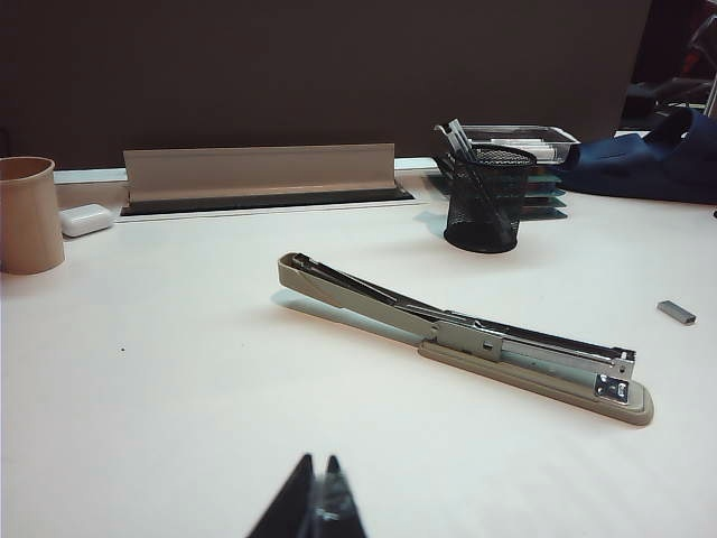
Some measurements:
Measured in 3D, the distance from point (89, 342) to the stapler at pixel (469, 336) is 29 centimetres.
From point (212, 433) to point (156, 433) it is 3 centimetres.
Of point (527, 362) and point (163, 185), nearest the camera position is point (527, 362).
The camera is separated from the stapler at pixel (469, 336) by 37 centimetres.
Seen from the camera, point (212, 243) lies at a depth of 55 centimetres.
